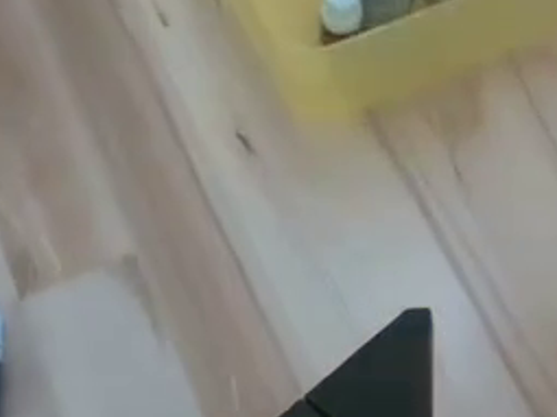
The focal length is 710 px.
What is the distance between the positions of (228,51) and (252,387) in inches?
6.08

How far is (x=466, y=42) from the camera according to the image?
29.9 cm

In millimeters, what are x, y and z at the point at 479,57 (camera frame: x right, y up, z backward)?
(94, 71, -322)

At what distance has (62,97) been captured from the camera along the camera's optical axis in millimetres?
336

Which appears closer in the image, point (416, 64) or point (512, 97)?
point (416, 64)

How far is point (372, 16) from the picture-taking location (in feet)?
1.049

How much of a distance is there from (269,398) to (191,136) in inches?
4.66

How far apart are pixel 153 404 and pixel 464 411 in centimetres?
11.6

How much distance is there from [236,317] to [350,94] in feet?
0.338

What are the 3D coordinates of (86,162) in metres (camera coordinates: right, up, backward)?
(-0.077, 0.019, -0.322)

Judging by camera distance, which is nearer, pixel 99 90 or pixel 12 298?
pixel 12 298

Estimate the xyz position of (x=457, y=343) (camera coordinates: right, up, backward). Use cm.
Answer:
(7.2, -5.5, -27.6)

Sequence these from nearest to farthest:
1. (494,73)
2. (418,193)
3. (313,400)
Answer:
(313,400) → (418,193) → (494,73)

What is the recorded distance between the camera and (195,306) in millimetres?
292

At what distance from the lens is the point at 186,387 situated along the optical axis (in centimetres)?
27.9

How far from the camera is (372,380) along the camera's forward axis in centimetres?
7.9

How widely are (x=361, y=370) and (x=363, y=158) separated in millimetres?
236

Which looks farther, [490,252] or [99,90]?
[99,90]

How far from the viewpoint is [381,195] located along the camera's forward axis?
305 mm

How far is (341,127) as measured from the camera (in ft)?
1.049

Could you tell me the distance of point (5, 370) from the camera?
288 millimetres

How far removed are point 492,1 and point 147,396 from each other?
0.202 meters

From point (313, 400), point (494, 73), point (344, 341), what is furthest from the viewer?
point (494, 73)
